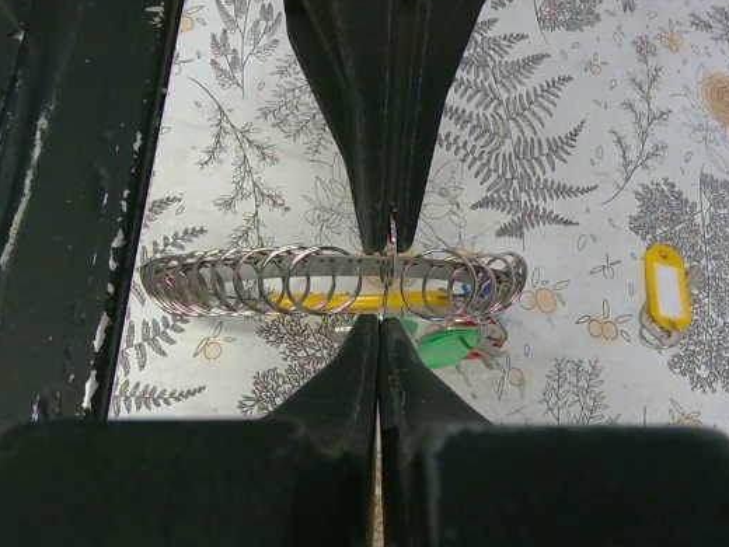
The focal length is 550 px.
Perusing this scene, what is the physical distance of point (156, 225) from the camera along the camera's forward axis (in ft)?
0.825

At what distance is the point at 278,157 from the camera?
27.2cm

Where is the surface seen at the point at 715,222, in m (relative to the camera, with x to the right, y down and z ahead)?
(0.201, -0.029, 0.305)

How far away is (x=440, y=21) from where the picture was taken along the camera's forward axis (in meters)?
0.118

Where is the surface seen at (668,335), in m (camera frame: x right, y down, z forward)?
(0.157, 0.032, 0.277)

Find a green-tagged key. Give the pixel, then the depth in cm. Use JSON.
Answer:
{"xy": [442, 345], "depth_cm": 24.3}

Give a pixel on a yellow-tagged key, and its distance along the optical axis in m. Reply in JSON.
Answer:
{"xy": [665, 291], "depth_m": 0.280}

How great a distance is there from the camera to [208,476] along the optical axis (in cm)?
3.3

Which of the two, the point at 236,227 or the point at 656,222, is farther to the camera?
the point at 656,222

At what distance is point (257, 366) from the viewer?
240mm

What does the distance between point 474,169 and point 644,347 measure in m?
0.126

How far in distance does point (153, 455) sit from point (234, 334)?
0.214m

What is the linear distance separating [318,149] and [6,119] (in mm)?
143

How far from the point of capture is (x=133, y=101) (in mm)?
267

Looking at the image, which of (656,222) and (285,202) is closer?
(285,202)

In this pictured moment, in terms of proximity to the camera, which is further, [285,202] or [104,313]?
[285,202]

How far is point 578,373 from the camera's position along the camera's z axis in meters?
0.264

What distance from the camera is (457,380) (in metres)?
0.253

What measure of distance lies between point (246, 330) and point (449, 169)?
5.20 inches
